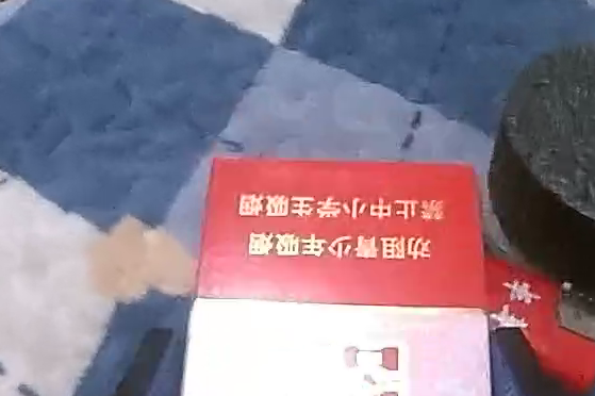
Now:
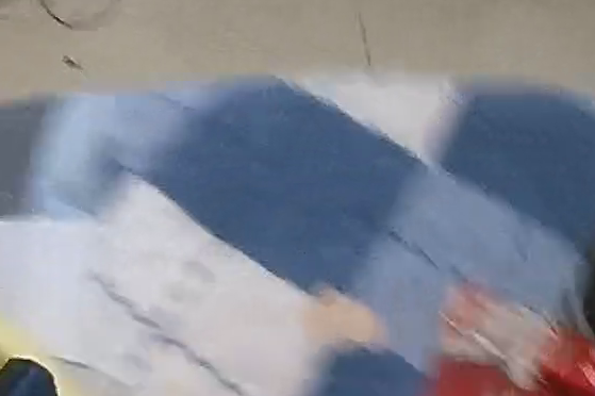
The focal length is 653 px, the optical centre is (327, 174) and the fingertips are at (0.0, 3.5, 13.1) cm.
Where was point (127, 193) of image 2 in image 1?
out of view
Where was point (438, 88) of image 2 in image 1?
out of view
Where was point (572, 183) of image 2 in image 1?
[479, 50]
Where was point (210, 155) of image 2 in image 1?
[1, 72]
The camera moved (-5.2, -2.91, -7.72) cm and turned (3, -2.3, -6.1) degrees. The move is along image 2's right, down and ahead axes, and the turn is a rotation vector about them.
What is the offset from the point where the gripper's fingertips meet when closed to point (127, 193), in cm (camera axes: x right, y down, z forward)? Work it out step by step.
Match in image 1: out of view, so can't triangulate
Depth ≈ 28.4 cm
Right of the camera ≈ -9.0 cm
Down from the camera ≈ 0.8 cm
From the fingertips = (right, down, depth) - fingertips = (-9.0, 0.8, 28.4) - (0.0, 3.5, 13.1) = (-9.0, -2.7, 15.3) cm
Between the fingers? no
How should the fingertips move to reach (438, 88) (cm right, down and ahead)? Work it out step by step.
Match in image 1: out of view, so can't triangulate
Depth ≈ 34.3 cm
Right of the camera = (x - centre x) × depth / focal length = (438 - 327) × 34.3 / 653 = 5.8 cm
Down from the camera = (y - centre y) × depth / focal length = (88 - 174) × 34.3 / 653 = -4.5 cm
From the fingertips = (right, down, depth) - fingertips = (5.8, -4.5, 34.3) - (0.0, 3.5, 13.1) = (5.8, -8.0, 21.2) cm
Between the fingers? no
